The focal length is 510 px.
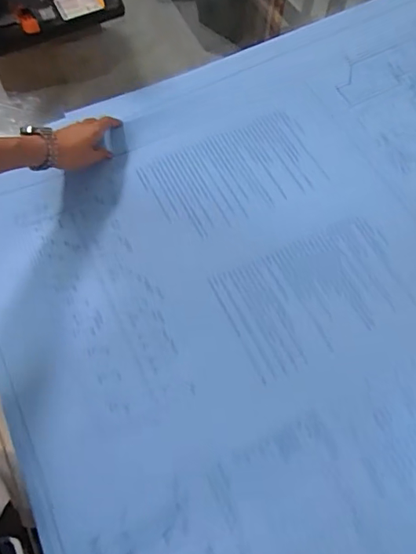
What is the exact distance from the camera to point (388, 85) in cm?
82.9

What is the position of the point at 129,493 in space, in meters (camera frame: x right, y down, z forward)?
(-0.086, 0.233, 0.569)

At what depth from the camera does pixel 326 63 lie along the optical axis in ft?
2.722

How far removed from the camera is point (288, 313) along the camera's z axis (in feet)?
2.147

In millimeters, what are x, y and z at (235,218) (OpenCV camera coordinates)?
(38, -83, 711)

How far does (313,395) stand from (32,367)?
34.0 centimetres

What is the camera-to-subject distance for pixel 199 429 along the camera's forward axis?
594 mm

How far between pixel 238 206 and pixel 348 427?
31.6cm

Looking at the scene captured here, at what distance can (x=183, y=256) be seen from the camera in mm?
684

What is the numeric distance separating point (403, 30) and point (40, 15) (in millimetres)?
645

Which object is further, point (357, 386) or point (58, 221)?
point (58, 221)

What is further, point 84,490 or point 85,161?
point 85,161

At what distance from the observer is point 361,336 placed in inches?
25.37

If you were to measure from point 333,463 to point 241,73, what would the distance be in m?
0.596

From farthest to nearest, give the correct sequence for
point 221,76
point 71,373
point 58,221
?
1. point 221,76
2. point 58,221
3. point 71,373

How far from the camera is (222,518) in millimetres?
562

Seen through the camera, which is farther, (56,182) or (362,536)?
(56,182)

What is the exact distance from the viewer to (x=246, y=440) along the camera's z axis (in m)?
0.590

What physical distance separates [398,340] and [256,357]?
0.576ft

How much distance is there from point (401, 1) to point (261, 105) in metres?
0.371

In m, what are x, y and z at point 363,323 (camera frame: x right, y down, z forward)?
(0.194, 0.057, 0.651)

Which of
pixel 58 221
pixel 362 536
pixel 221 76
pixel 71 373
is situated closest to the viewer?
pixel 362 536

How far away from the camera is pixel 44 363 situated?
0.629 metres
